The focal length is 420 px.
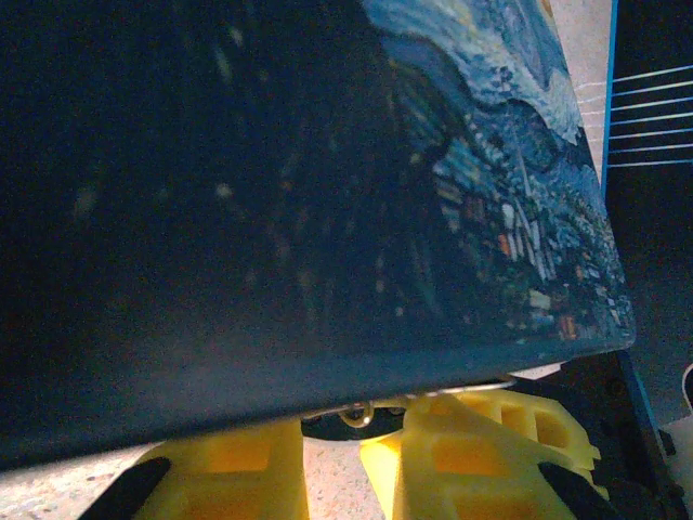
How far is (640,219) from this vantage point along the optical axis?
1.778ft

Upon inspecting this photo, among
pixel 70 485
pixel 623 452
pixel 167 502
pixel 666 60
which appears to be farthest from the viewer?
pixel 666 60

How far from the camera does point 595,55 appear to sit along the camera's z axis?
453 millimetres

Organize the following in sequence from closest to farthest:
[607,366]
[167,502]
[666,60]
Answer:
[167,502] → [607,366] → [666,60]

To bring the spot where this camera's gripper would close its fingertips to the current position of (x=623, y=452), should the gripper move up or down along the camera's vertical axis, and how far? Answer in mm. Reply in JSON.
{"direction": "down", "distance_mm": 28}

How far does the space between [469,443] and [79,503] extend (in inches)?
4.40

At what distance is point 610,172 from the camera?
1.842 ft

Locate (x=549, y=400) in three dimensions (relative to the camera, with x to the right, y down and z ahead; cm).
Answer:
(6.5, 4.5, 13.4)

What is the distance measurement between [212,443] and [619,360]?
0.487 ft

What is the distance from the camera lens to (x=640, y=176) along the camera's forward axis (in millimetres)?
539

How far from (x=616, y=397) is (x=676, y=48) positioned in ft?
1.845

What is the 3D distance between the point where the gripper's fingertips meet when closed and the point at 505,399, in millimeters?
63

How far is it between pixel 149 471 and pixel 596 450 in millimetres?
127

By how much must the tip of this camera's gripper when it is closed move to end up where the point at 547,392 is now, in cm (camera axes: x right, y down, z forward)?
(6.4, 0.9, 4.3)

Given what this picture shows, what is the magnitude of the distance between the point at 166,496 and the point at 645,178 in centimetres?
64.4

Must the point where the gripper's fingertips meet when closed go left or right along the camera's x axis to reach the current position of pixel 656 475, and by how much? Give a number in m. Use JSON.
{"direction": "right", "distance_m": 0.093}

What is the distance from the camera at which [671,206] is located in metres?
0.519

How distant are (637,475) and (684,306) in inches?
19.99

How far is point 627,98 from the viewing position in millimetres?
543

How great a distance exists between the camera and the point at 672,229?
0.519 metres

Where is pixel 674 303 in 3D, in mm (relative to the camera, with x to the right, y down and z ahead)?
(411, 56, 523)

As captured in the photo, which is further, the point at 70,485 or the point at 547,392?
the point at 547,392

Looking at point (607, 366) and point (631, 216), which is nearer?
point (607, 366)

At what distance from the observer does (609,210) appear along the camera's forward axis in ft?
1.855

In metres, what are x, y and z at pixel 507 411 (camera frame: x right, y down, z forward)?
(0.051, 0.048, 0.133)

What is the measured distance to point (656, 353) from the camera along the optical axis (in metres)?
0.538

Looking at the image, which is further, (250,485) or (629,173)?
(629,173)
